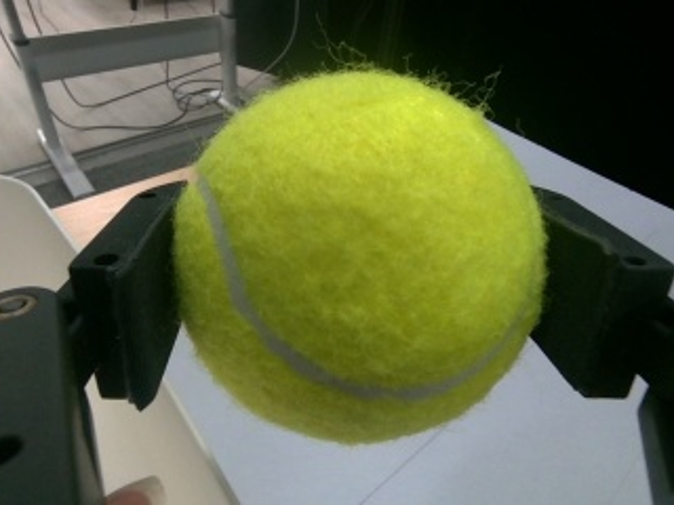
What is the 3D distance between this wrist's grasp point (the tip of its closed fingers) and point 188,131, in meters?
1.964

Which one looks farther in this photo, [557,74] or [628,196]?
[557,74]

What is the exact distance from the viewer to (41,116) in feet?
5.104

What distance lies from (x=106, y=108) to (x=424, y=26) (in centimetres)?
139.1

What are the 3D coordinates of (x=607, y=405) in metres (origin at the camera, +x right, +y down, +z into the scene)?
(0.193, 0.109, 0.333)

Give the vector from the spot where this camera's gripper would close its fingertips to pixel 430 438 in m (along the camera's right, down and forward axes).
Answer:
(0.060, 0.124, 0.188)

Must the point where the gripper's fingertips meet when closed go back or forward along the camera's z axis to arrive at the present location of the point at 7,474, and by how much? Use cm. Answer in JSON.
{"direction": "back", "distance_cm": 6.9}

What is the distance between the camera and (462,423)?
30.7 centimetres

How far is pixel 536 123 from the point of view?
51.03 inches

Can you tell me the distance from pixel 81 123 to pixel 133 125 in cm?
21.1

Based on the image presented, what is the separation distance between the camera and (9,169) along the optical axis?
1550 millimetres

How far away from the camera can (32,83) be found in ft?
4.828

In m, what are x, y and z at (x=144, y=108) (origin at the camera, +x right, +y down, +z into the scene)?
(-0.866, -0.647, 2.007)

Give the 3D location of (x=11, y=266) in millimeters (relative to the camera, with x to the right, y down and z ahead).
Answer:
(-178, 8, 240)

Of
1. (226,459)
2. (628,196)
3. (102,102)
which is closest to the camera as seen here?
(226,459)

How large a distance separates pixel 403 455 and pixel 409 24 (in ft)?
4.922

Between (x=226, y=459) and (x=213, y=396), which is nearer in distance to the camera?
(x=226, y=459)

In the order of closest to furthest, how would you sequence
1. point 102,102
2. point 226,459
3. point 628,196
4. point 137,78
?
point 226,459 < point 628,196 < point 102,102 < point 137,78

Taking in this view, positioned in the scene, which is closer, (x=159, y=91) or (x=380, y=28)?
(x=380, y=28)

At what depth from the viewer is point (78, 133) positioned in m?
1.778

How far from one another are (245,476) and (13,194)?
19.5 cm

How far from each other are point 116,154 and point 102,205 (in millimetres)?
1416

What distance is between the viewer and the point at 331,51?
173.4cm

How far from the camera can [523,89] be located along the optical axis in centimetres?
129.9

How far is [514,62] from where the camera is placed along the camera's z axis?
4.246ft

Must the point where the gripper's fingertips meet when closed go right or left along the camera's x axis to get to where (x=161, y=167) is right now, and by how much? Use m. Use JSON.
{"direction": "left", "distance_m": 0.658}

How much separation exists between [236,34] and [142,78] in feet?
1.950
